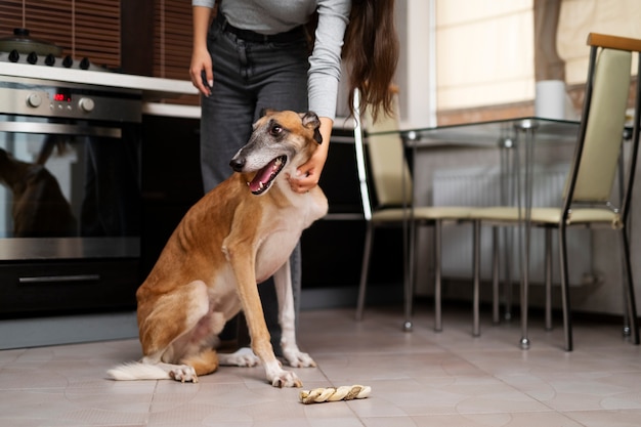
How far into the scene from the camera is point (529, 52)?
13.8 ft

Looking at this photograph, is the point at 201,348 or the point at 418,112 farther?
the point at 418,112

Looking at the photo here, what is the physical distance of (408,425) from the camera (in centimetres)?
185

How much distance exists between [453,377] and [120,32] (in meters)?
2.22

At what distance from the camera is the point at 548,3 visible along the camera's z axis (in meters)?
4.08

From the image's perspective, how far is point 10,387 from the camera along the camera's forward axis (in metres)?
2.29

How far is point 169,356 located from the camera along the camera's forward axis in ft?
8.04

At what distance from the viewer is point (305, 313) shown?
4.08 m

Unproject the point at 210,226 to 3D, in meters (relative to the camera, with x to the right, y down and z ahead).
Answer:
(-0.34, 0.04, 2.46)

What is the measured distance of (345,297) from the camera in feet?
14.4

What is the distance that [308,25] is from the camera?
2648 millimetres

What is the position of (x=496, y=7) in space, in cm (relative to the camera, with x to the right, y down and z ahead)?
(96, -113, 438)

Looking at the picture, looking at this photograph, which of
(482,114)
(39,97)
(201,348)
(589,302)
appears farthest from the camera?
(482,114)

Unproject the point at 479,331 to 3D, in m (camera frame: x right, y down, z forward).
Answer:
(0.68, 0.50, 3.40)

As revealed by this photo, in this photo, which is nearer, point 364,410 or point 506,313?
point 364,410

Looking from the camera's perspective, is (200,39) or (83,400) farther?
(200,39)

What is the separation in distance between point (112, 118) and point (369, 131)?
1.25 metres

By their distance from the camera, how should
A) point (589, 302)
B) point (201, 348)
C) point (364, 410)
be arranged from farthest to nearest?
point (589, 302) → point (201, 348) → point (364, 410)

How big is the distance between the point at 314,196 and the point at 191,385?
25.9 inches

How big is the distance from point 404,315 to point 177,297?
1892mm

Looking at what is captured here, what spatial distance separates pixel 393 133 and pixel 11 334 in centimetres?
183

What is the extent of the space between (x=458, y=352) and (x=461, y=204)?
1.46 metres

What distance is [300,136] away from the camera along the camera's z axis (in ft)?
7.30
